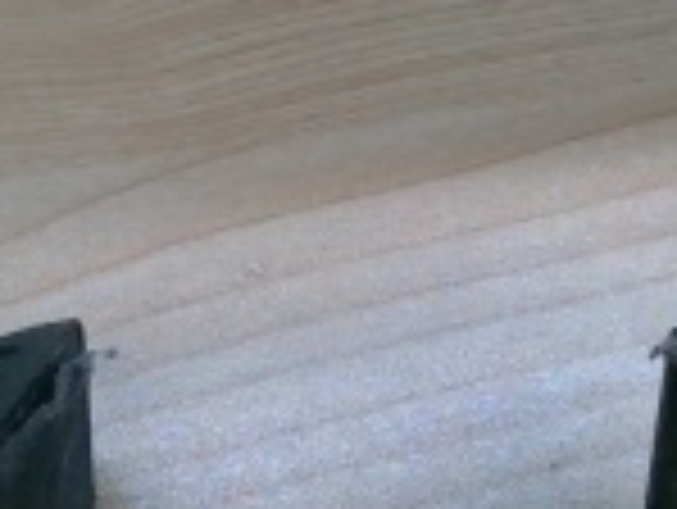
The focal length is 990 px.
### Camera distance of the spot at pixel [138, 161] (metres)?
approx. 0.134 metres

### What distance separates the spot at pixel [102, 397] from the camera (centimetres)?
approx. 11.3 centimetres

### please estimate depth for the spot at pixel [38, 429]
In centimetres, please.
approx. 7.5 centimetres

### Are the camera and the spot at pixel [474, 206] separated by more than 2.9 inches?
yes

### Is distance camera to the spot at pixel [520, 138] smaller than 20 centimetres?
yes

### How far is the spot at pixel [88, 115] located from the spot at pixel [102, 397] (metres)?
approx. 0.044 metres

